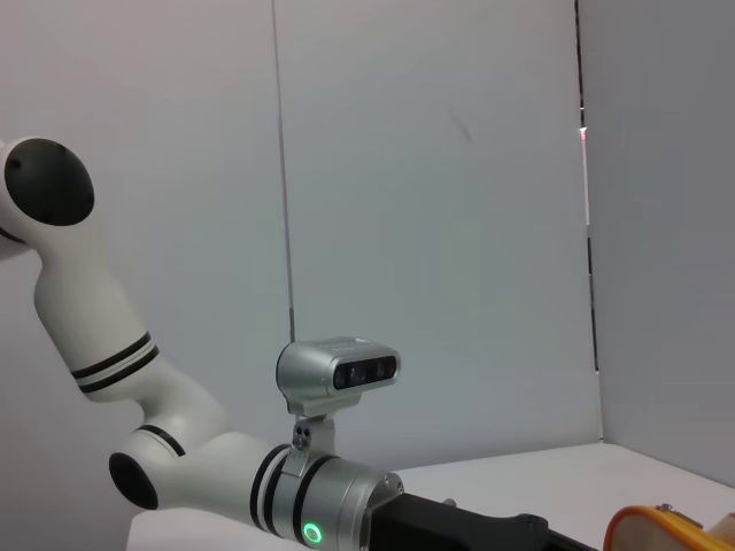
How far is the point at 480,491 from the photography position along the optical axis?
2.746 feet

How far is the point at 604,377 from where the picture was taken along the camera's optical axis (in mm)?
1008

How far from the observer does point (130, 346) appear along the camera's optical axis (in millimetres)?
543

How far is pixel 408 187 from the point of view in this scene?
3.078 ft

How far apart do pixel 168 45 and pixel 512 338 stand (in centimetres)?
59.4

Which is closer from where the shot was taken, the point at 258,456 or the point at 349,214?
the point at 258,456

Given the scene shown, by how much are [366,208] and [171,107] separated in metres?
0.273

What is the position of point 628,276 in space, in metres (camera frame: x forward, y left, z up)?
(0.931, -0.337, 0.001)

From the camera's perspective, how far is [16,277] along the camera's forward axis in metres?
0.796

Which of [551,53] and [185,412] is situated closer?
[185,412]

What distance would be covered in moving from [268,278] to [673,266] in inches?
19.76

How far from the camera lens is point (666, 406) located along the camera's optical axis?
2.932ft

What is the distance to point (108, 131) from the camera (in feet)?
2.753

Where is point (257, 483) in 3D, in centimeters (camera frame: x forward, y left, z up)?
(49.9, 8.4, -14.8)

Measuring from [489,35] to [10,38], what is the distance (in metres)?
0.597

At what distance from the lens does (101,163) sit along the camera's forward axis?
83.9cm

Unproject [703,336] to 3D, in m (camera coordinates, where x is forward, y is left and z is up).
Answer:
(0.818, -0.382, -0.070)

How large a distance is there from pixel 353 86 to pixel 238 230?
9.48 inches

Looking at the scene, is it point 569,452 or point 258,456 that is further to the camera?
point 569,452

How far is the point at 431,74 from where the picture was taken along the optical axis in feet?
3.079

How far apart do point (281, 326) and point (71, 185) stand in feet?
1.370
